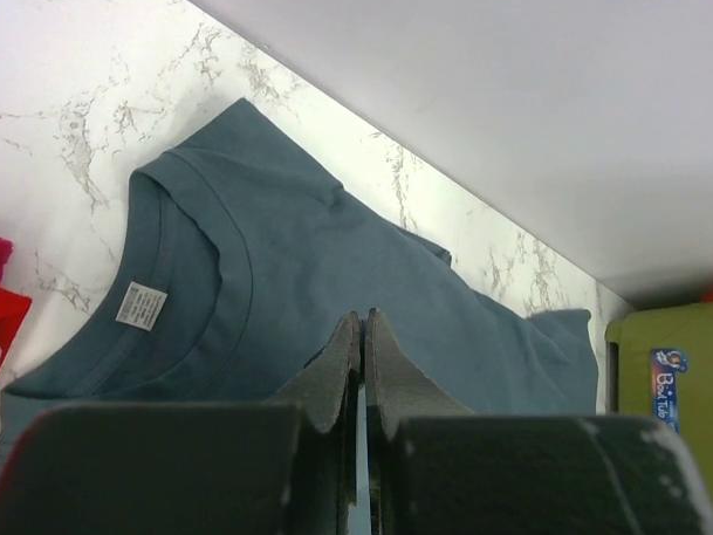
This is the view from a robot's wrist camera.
Quick one: depth of the small white label at column 142, row 303? I need it in centimeters. No need to be exact.
30 cm.
Would you say the point at column 667, row 300 or the point at column 200, row 313 is farther from the camera?
The point at column 667, row 300.
What's the depth of the point at column 420, row 320 in this frame? I need it in centimeters. No need to be exact.
44 cm.
How far away does the point at column 516, row 358 sit from the point where this was shot? I need it in centimeters. No need to be exact.
51 cm.
Work out how far the small white label at column 142, row 303 is from the point at column 667, row 300. I need it in centimeters. No need to be exact.
76 cm.
the camera and the point at column 573, row 98 less than 90 cm apart? Yes or no?
Yes.
